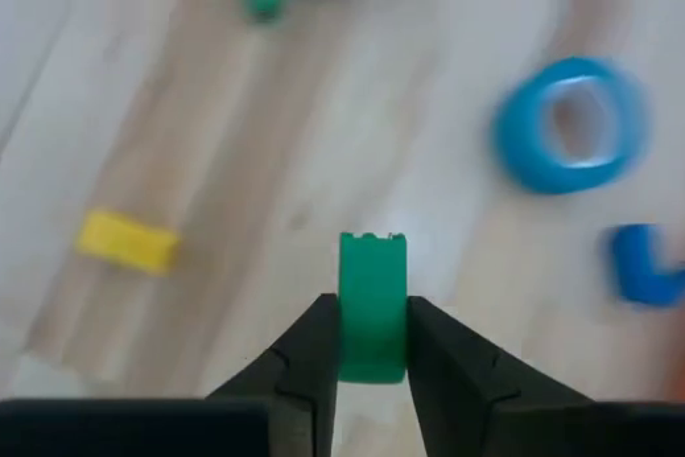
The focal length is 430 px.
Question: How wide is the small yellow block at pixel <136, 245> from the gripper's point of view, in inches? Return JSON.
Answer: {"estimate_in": 0.8}

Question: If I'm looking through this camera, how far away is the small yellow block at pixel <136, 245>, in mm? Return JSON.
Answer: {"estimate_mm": 184}

